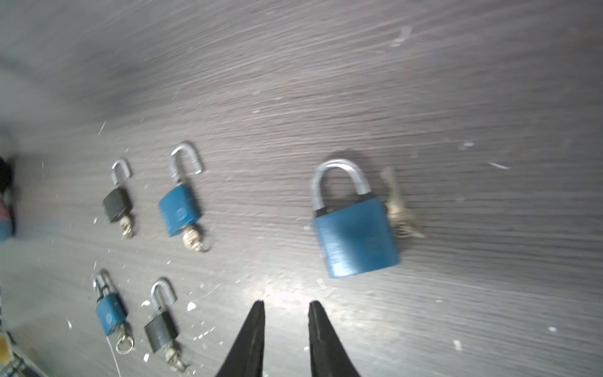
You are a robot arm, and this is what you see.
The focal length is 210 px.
How do I reposition the tool tip sideways and up or down so it's aimed at the shut blue padlock @ (x=355, y=238), in millimeters? Move 43 millimeters to the right and 5 millimeters up to align with the shut blue padlock @ (x=355, y=238).
Would the hand remain short of the shut blue padlock @ (x=355, y=238) following a 54 millimeters forward move along its axis? No.
